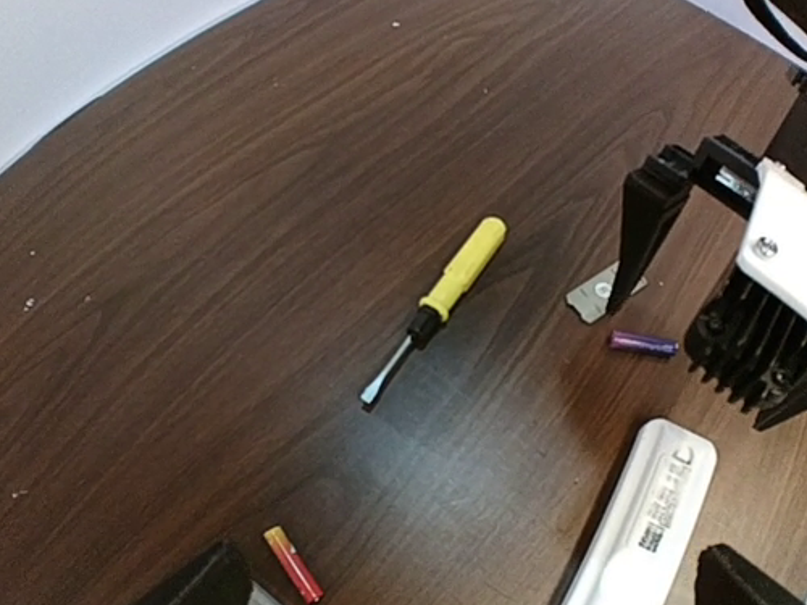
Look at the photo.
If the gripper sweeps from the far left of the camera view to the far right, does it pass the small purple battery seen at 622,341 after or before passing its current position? after
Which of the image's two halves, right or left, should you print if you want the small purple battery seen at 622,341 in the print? right
